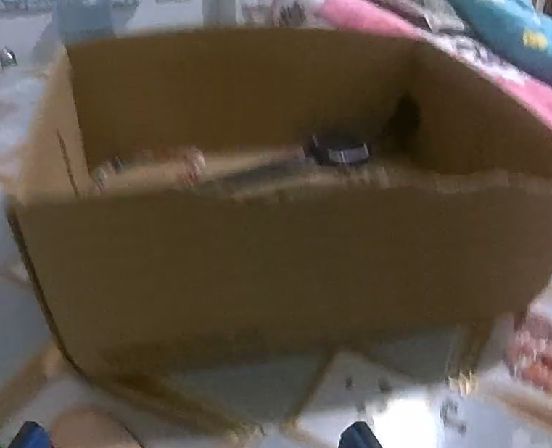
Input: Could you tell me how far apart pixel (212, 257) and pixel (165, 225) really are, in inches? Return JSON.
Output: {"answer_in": 0.9}
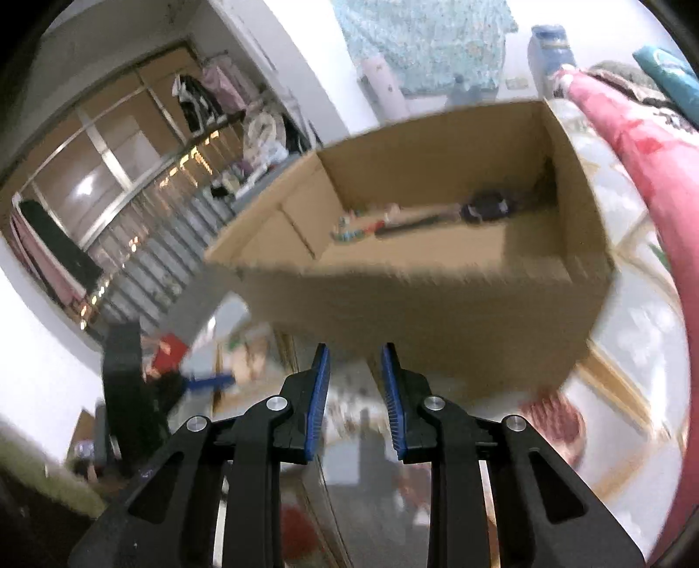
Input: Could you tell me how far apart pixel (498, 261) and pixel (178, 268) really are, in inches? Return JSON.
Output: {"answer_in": 100.9}
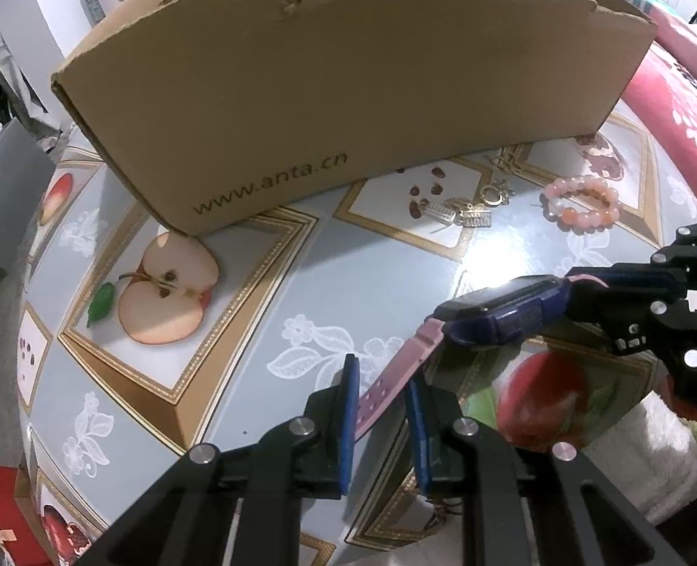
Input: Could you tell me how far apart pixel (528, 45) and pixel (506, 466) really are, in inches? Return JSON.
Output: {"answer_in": 6.1}
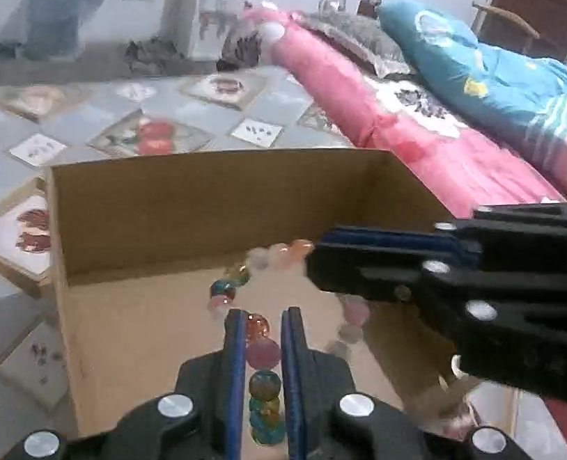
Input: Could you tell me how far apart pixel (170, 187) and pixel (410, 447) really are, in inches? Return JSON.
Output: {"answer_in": 10.9}
